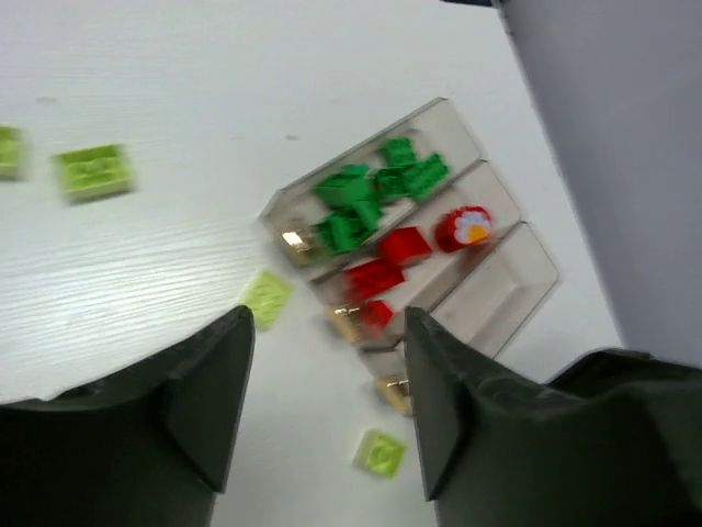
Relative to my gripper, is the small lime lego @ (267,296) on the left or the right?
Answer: left
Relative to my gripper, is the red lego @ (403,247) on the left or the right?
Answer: right
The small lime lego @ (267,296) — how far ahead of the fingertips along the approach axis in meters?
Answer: 0.130
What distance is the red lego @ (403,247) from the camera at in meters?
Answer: 0.412
